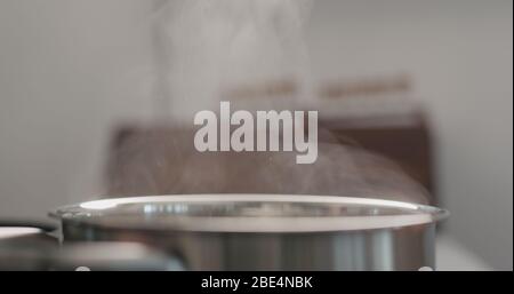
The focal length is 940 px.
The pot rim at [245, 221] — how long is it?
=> 0.211 m
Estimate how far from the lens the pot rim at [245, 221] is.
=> 0.489 m
